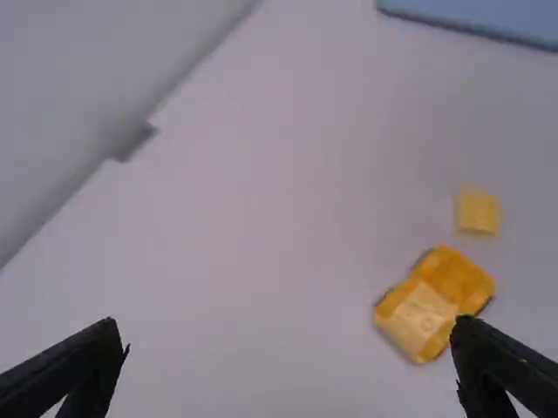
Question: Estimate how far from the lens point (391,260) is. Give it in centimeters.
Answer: 32.0

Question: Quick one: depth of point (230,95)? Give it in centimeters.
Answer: 46.1

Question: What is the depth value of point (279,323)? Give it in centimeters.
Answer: 31.1

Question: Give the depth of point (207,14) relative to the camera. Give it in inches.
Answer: 20.0

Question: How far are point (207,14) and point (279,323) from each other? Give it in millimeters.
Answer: 460

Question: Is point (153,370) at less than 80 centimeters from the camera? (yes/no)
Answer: Yes.

